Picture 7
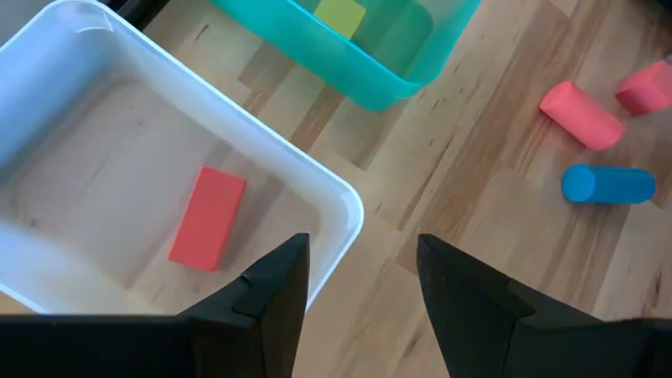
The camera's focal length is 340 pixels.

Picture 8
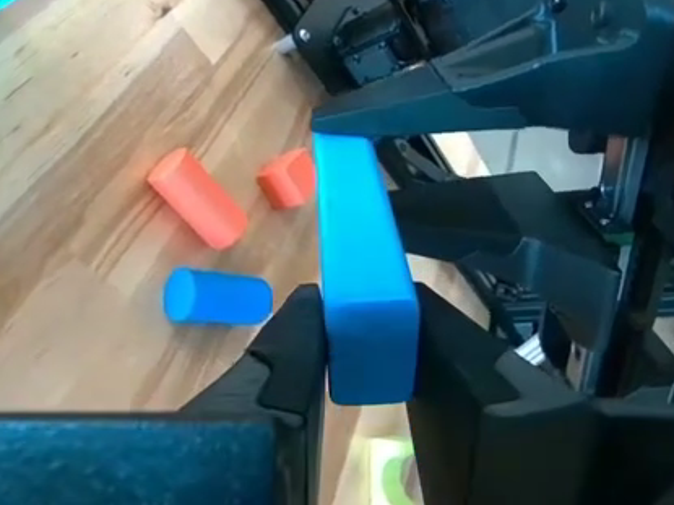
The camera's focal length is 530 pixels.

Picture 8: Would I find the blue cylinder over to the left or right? left
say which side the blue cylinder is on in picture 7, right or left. right
